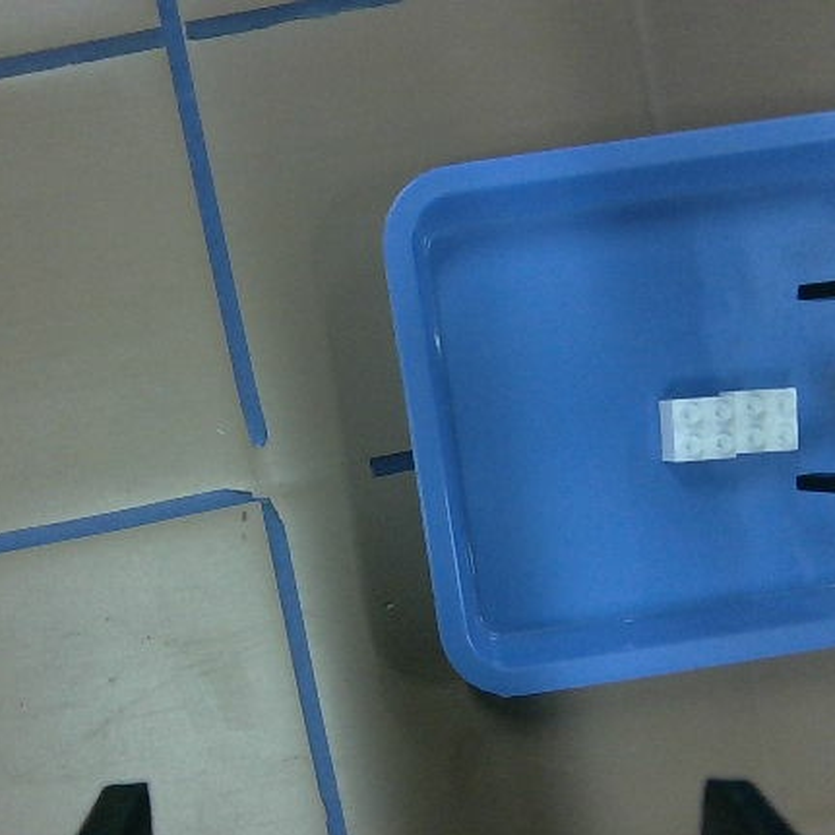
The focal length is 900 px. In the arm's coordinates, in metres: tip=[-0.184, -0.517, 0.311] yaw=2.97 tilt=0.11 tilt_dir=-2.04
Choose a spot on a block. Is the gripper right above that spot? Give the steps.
Block: at (698, 425)
Where the gripper would land: (371, 571)
Gap right in the image ~ 0.168 m
Gap up in the image ~ 0.074 m
Image right, in the arm's axes = (cos(yaw), sin(yaw)) = (cos(2.97), sin(2.97)) = (-0.985, 0.171)
Image up, in the arm's axes = (-sin(yaw), cos(yaw)) = (-0.171, -0.985)
Move = gap right * image right + gap up * image up = 0.168 * (-0.985, 0.171) + 0.074 * (-0.171, -0.985) = (-0.178, -0.044) m
Target = tip + move = (-0.184, -0.517) + (-0.178, -0.044) = (-0.362, -0.561) m
Length of the move = sqrt((-0.178)**2 + (-0.044)**2) = 0.183 m
Lined up (within 0.02 m)? 0.183 >= 0.02, so no
